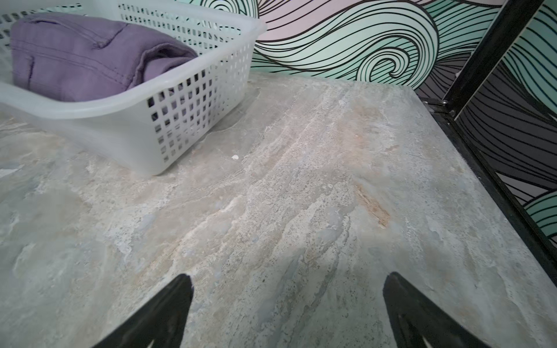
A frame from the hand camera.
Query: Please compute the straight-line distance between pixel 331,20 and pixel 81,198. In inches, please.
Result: ~17.1 in
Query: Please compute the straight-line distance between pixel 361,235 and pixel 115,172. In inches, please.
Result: ~10.5 in
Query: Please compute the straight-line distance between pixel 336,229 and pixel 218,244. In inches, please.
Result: ~4.4 in
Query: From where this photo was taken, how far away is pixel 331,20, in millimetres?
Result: Somewhere near 355 mm.
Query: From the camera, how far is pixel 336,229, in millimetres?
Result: Around 190 mm.
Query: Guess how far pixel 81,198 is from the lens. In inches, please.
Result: Roughly 7.5 in.
